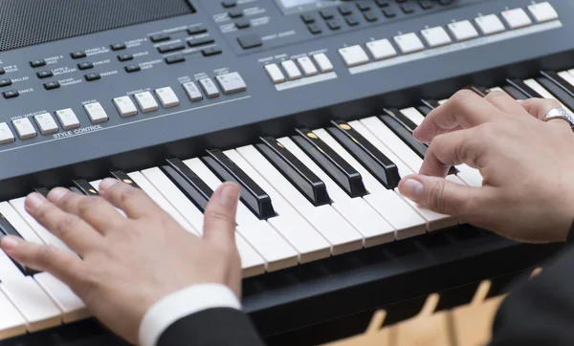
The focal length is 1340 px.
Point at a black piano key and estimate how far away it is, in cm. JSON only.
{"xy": [365, 154], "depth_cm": 100.3}
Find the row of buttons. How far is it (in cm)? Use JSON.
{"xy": [296, 70], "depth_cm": 103.4}
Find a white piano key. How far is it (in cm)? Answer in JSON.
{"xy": [306, 208], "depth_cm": 94.0}
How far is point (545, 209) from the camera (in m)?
0.885
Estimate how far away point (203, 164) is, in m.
0.990
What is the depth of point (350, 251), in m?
0.919
